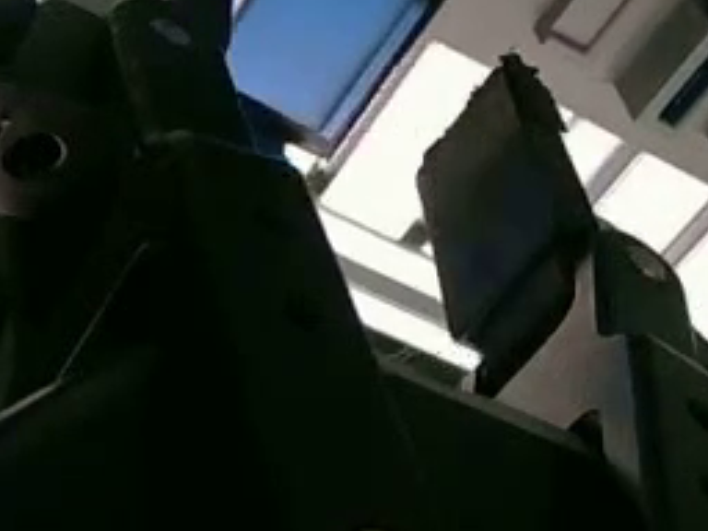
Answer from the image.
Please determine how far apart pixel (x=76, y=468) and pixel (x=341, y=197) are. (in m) 0.29 m
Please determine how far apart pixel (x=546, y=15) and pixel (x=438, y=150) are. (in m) 0.17 m
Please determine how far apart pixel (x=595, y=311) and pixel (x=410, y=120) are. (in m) 0.24 m
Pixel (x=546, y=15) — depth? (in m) 0.31 m
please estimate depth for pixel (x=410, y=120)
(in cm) 34 cm
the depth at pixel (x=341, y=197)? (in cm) 36 cm
